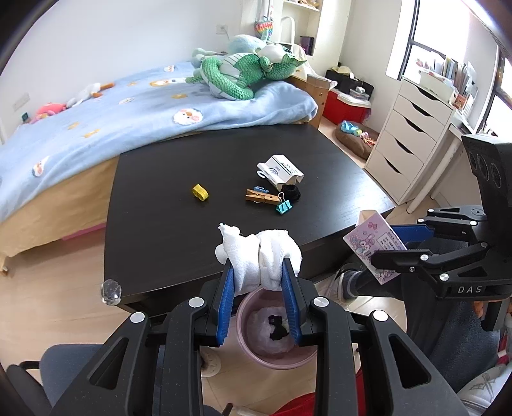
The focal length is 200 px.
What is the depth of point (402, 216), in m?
0.94
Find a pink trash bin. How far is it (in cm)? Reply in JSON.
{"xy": [294, 361], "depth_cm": 34.0}
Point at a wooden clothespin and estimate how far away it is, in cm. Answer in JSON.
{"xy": [253, 195], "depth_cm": 33.6}
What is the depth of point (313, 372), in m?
0.46
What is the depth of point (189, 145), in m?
0.45
